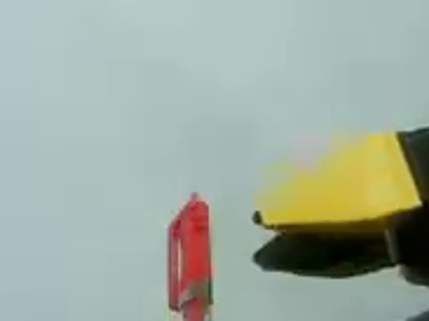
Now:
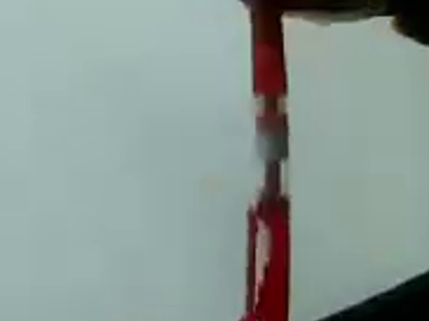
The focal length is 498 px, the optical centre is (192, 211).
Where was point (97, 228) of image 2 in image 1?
[139, 250]
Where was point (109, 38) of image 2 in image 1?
[155, 59]
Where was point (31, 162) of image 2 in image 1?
[76, 183]
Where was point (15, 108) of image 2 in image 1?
[61, 129]
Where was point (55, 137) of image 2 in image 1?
[100, 158]
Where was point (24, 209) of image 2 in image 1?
[68, 229]
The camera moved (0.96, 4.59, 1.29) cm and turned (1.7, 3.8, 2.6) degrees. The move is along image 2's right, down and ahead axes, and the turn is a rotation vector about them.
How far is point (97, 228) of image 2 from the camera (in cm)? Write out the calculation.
Match in image 1: (139, 250)
Lens distortion: small
Without the rotation = (139, 250) rotated by (-1.7, -3.8, -2.6) degrees = (107, 268)
Disparity in y = 268 - 228 = 40 px
Pixels from centre = 268 - 211 = 57 px
Depth = (focal length * move down - pixels from centre * move ahead) / disparity = (498 * 4.59 - 57 * 1.29) / 40 = (2285.82 - 73.53) / 40 = 2212.29 / 40 = 55.3 cm
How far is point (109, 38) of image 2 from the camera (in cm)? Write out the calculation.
Match in image 1: (155, 59)
Lens distortion: too large to triangulate
Depth: about 57.0 cm
